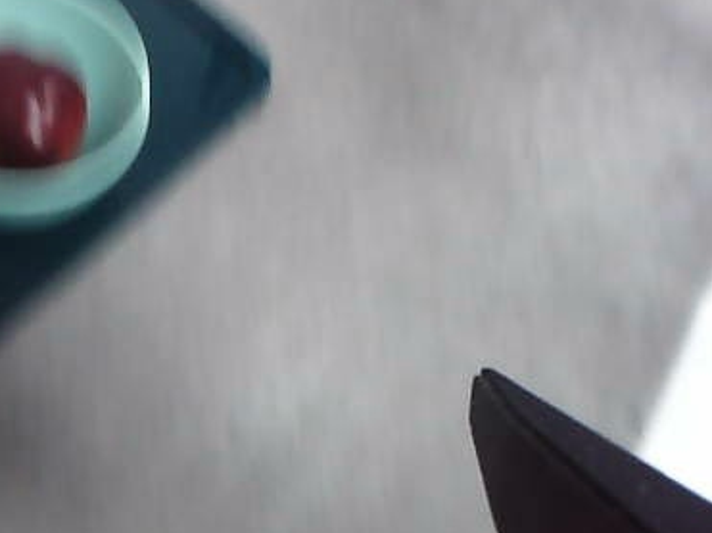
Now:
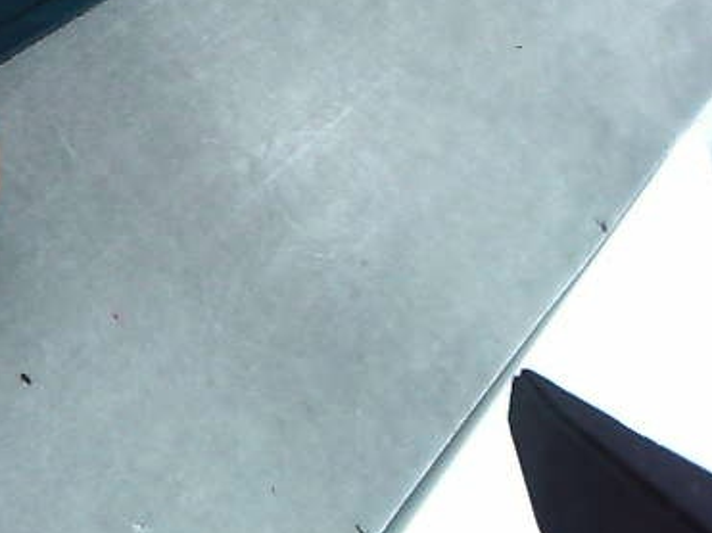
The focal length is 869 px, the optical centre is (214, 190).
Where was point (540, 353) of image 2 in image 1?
out of view
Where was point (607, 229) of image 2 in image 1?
[641, 418]
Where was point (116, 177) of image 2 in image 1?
[89, 475]
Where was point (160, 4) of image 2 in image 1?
[118, 283]
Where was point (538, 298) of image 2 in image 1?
hidden
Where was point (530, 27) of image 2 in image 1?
[509, 223]
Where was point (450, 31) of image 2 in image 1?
[423, 245]
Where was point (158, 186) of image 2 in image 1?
[134, 477]
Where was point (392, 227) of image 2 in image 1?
[396, 470]
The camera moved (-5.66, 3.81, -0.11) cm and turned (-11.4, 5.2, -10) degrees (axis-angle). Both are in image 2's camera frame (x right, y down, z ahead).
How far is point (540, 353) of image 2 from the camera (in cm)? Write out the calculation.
In image 1: out of view, so can't triangulate
Depth by eye: about 43.7 cm
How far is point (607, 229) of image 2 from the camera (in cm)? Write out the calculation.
In image 1: (641, 418)
Lens distortion: small
With the camera's turn undone = (641, 418) rotated by (11.4, -5.2, 10) degrees = (506, 294)
Shift in x = 506 - 607 = -101 px
Pixels from centre = 506 - 214 = 292 px
Depth = (focal length * move right - pixels from centre * move ahead) / shift = (869 * (-5.66) - 292 * (-0.11)) / (-101) = (-4918.54 - (-32.12)) / (-101) = -4886.42 / (-101) = 48.4 cm
